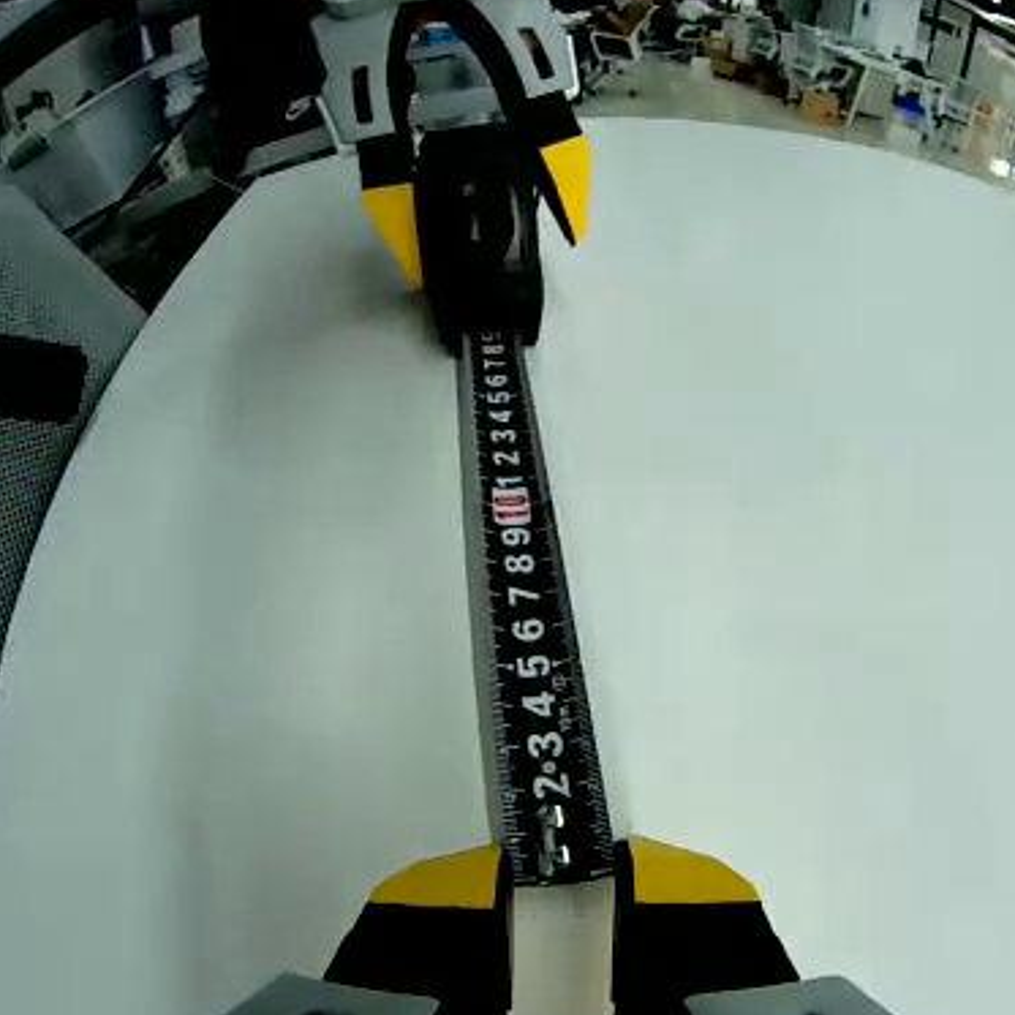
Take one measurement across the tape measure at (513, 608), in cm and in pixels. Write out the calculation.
Real size ≈ 2.4 cm
Opposite edges: (478, 614), (570, 601)
Size in pixels = sqrt((570 - 478)^2 + (614 - 601)^2) = 93 px
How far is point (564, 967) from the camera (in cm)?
10.8
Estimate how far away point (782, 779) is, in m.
0.130
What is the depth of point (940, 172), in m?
0.399
